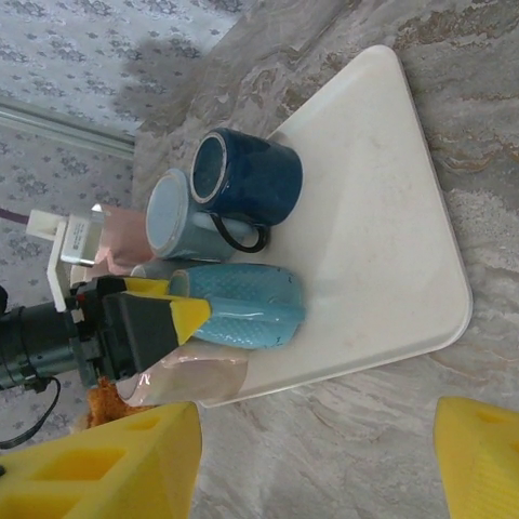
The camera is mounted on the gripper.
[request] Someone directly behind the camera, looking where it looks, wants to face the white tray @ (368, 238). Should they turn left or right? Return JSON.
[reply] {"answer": "right"}
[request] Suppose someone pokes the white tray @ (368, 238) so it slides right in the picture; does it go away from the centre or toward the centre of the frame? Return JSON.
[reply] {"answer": "away from the centre"}
